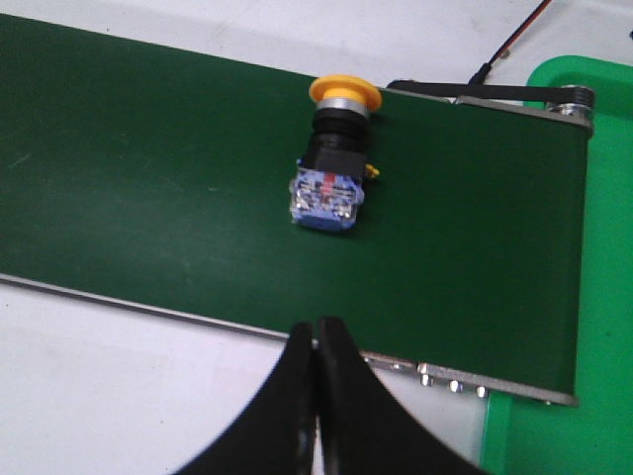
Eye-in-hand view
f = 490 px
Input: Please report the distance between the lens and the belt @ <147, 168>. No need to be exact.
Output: 0.27 m
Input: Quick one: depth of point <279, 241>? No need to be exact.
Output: 0.26 m
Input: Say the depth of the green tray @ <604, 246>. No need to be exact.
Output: 0.33 m
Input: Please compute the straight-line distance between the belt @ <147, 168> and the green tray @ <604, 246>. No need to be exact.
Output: 0.30 m
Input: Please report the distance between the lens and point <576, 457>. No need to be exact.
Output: 0.29 m
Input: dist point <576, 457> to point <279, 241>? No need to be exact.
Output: 0.22 m
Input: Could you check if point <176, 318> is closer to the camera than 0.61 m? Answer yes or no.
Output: Yes
